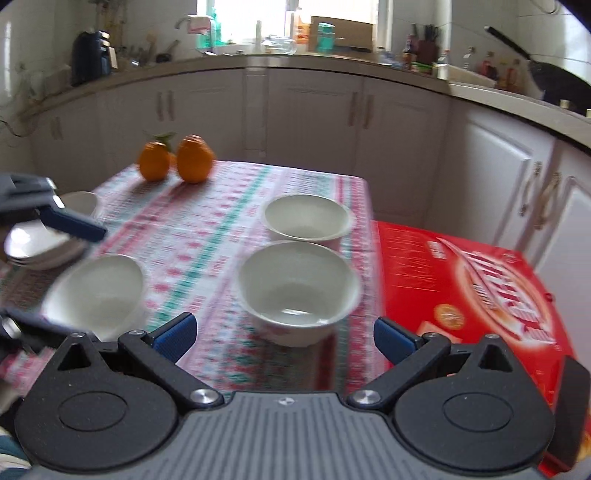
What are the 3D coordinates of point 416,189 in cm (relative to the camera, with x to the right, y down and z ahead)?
(56.9, -28.2, 109.4)

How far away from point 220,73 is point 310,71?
0.36 metres

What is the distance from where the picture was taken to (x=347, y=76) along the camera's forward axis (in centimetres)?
86.3

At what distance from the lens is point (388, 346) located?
115 mm

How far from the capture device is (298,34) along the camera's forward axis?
3.668ft

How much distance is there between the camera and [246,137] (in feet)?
3.53

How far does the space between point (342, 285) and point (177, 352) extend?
6.60 inches

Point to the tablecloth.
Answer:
(222, 236)

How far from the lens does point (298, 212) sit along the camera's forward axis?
361mm

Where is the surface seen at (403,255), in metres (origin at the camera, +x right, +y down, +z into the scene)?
(0.167, 0.003, 0.369)

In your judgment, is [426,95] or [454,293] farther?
[426,95]

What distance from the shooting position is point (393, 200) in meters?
1.15

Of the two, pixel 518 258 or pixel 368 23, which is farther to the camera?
pixel 368 23

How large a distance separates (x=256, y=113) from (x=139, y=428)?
1.14m

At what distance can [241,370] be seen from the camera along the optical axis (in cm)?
21.2

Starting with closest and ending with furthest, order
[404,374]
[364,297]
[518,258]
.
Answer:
1. [404,374]
2. [364,297]
3. [518,258]

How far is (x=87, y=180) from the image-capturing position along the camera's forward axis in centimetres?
128.1

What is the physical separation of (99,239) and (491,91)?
0.90m
